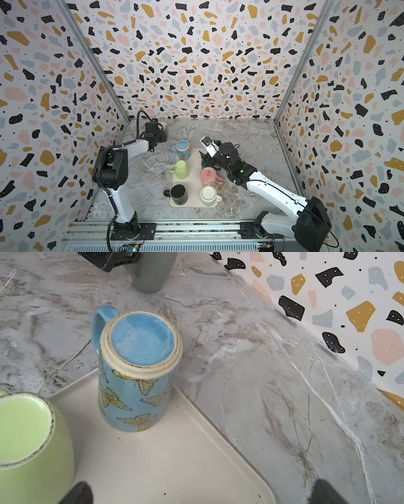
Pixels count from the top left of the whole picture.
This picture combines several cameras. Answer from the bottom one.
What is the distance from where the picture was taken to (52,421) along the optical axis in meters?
0.250

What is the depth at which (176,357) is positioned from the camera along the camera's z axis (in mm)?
305

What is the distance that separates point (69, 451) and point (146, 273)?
11.05 inches

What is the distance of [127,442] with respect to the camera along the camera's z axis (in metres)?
0.366

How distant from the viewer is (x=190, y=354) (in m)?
0.464

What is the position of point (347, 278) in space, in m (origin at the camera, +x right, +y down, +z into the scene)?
(0.249, -0.161, 0.495)

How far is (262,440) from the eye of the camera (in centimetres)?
41.7

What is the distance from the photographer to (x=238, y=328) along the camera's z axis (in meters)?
0.523

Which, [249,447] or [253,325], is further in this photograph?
[253,325]

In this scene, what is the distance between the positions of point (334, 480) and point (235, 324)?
262 millimetres

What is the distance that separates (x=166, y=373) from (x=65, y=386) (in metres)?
0.163

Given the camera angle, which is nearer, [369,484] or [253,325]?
[369,484]

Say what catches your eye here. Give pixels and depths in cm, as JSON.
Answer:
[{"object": "cream tray", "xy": [198, 430], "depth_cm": 39.7}, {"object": "blue butterfly mug", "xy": [137, 379], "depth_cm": 28.8}, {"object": "pale green mug", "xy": [19, 458], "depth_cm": 23.2}]

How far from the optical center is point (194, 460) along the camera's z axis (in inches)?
14.80

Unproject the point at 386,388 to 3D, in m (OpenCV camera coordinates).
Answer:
(0.330, 0.014, 0.548)

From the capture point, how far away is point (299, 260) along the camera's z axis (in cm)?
53.3

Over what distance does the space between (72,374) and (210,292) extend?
0.285 m

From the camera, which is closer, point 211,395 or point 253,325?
point 211,395
